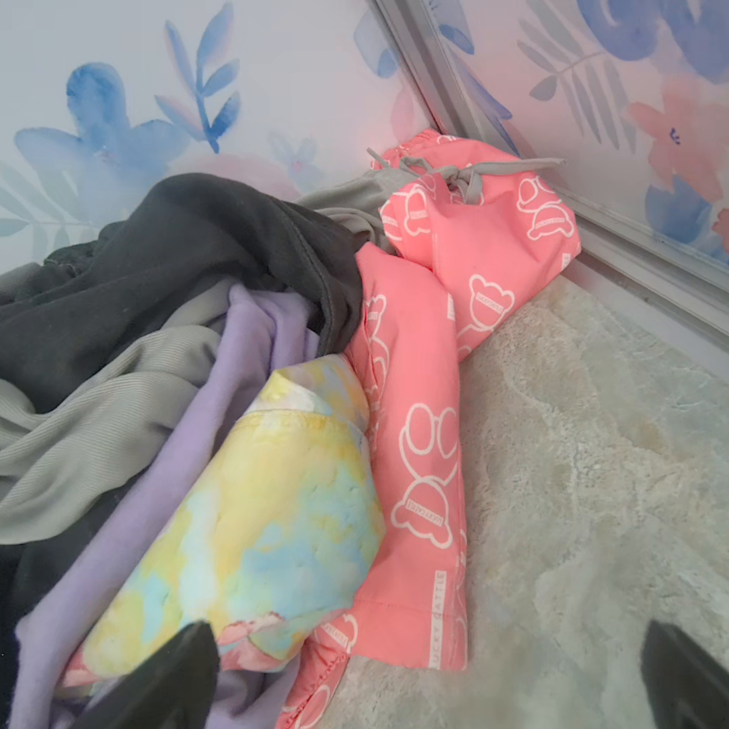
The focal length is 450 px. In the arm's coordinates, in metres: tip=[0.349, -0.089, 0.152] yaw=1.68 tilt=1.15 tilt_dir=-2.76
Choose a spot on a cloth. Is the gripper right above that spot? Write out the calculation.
Cloth: at (206, 226)
Going straight down, the gripper lands at: (591, 685)
Offset right in the image ~ -0.116 m
Offset up in the image ~ 0.185 m
Image right, in the arm's axes = (cos(yaw), sin(yaw)) = (cos(1.68), sin(1.68)) = (-0.109, 0.994)
Image up, in the arm's axes = (-sin(yaw), cos(yaw)) = (-0.994, -0.109)
Move = offset right * image right + offset up * image up = -0.116 * (-0.109, 0.994) + 0.185 * (-0.994, -0.109) = (-0.171, -0.135) m
New position = tip + move = (0.349, -0.089) + (-0.171, -0.135) = (0.178, -0.224) m
Distance to move = sqrt((-0.171)**2 + (-0.135)**2) = 0.218 m
Lined up (within 0.02 m)? 0.218 >= 0.02, so no
